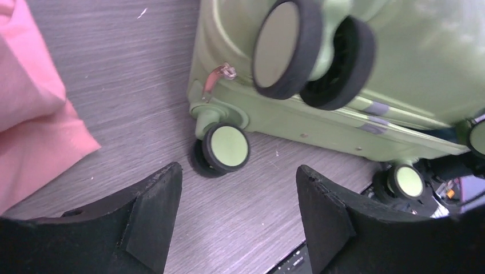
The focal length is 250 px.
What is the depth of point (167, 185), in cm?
11.9
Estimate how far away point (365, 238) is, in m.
0.07
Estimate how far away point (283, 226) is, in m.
0.31
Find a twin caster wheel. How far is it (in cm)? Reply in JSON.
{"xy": [288, 48], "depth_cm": 11.8}
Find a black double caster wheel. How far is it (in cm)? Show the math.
Pixel: (221, 152)
Opposite edges: (191, 165), (247, 137)
Span in the image = sqrt((247 - 191)^2 + (165 - 137)^2) = 63 px
Actual span ≈ 7.1 cm
Distance = focal length * actual span / span in the image = 250 * 7.1 / 63 = 28.2 cm
